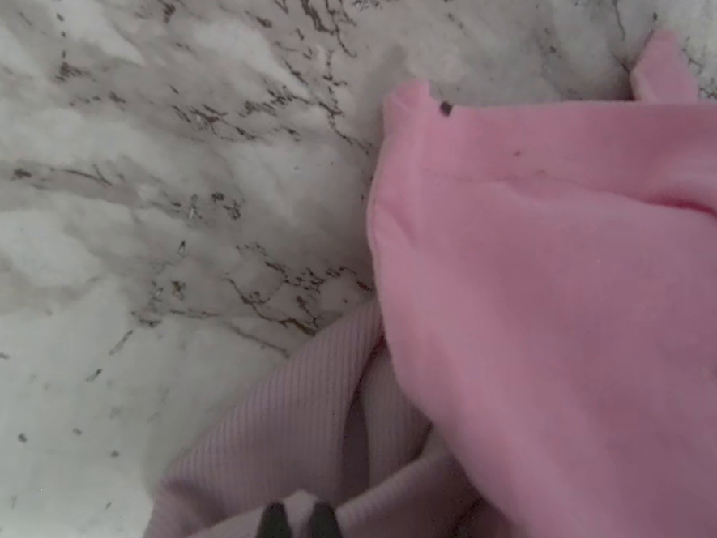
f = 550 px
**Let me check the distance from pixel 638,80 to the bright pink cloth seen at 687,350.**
11.0cm.

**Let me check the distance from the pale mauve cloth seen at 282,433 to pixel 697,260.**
9.4cm.

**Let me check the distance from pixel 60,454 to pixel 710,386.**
12.8cm.

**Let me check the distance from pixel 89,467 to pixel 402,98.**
11.1cm.

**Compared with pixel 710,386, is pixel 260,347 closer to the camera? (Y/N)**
N.

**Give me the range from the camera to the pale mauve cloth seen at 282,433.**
12.8cm.

